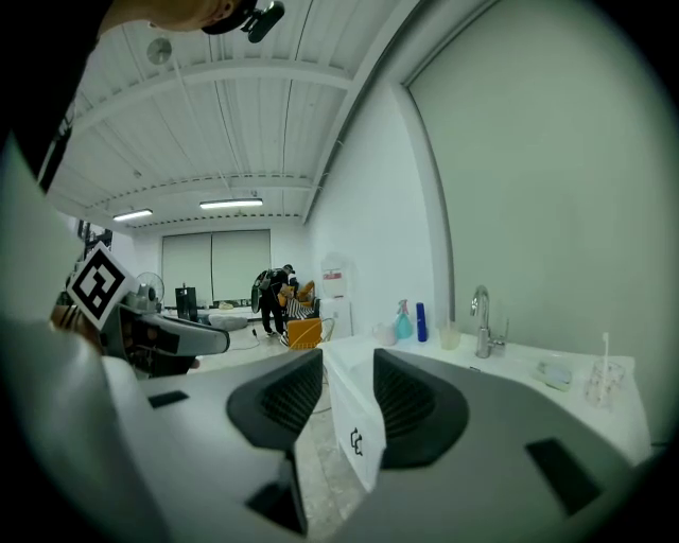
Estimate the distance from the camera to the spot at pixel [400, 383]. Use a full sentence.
Seen from the camera, the spot at pixel [400, 383] lies at a depth of 0.07 metres.

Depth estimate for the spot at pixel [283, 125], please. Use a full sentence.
The spot at pixel [283, 125] has a depth from the camera of 1.45 metres.

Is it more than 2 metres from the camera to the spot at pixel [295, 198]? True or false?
True.

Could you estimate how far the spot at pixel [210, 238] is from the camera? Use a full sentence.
Judging by eye, the spot at pixel [210, 238] is 3.58 metres from the camera.

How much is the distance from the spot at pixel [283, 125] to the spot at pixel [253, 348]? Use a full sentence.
The spot at pixel [283, 125] and the spot at pixel [253, 348] are 3.16 metres apart.

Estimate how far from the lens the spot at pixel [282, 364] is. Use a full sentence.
The spot at pixel [282, 364] has a depth from the camera of 0.07 metres.

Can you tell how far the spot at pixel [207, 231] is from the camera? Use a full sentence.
The range from the camera to the spot at pixel [207, 231] is 3.51 metres.

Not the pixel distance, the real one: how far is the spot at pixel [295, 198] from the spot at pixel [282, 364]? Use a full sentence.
The estimated distance from the spot at pixel [282, 364] to the spot at pixel [295, 198] is 3.82 metres.

